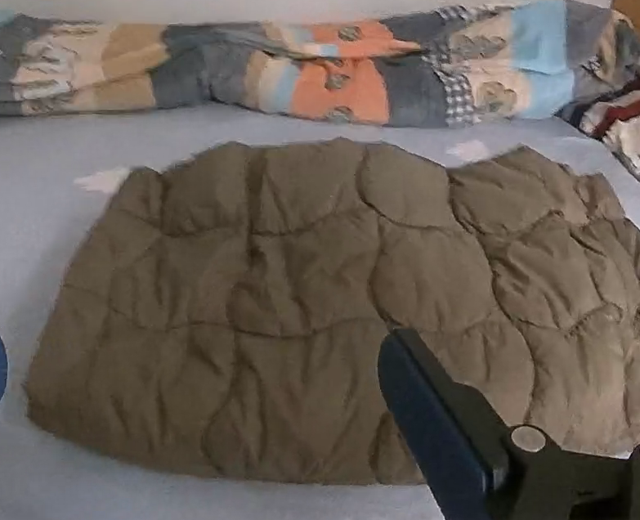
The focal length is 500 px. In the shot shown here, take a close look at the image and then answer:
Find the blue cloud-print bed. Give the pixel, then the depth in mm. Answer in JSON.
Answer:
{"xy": [2, 237], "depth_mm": 498}

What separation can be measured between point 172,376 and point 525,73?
0.874 m

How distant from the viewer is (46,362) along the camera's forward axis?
0.885ft

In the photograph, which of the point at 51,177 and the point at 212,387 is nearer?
the point at 212,387

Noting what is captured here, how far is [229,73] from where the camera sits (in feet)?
2.797

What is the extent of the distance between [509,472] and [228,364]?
0.225 m

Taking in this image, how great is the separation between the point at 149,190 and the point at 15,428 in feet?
0.735

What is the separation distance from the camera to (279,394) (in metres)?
0.271

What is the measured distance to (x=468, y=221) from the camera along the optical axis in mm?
392

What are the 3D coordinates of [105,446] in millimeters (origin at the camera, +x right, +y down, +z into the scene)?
(-122, 117, 271)

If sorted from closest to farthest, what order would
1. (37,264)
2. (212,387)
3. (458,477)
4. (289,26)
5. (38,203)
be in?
(458,477)
(212,387)
(37,264)
(38,203)
(289,26)

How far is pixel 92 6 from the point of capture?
1.144 meters

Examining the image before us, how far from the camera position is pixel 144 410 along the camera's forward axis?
0.263m

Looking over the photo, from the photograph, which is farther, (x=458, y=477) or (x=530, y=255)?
(x=530, y=255)

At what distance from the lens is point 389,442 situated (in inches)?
10.50

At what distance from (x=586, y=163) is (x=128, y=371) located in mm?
847

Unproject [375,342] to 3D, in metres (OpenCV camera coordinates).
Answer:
(0.033, 0.048, 0.290)

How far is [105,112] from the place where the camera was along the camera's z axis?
850mm
